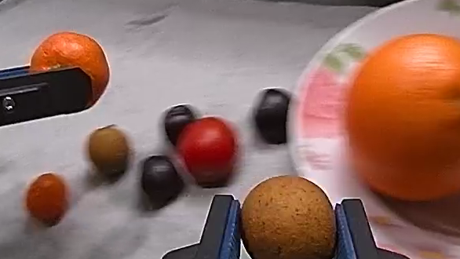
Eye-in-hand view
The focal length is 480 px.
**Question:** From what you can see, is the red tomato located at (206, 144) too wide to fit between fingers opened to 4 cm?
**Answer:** no

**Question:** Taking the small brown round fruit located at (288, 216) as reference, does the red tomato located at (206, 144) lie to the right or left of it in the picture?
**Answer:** left

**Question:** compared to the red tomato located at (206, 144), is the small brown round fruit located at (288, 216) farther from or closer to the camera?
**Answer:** closer

